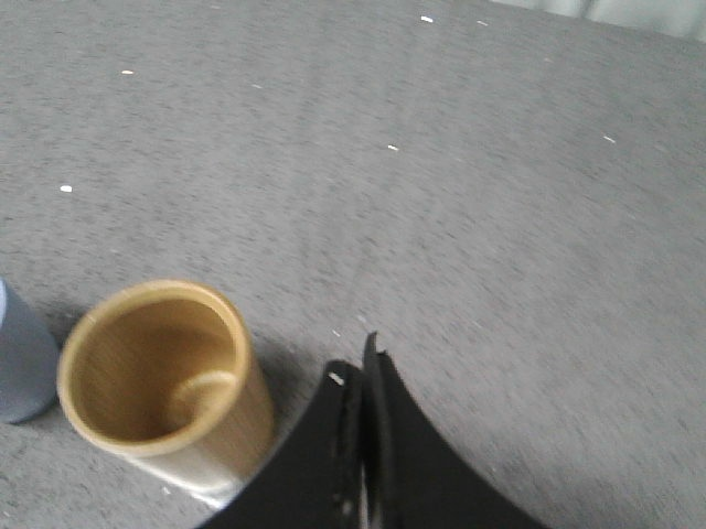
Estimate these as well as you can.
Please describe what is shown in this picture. The picture shows a speckled gray surface with an empty tan cup and a partly visible bluish-gray object at the left, and a black gripper extending into view from the bottom.
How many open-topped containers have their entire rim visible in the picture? One container.
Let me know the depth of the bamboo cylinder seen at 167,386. 13.0 inches
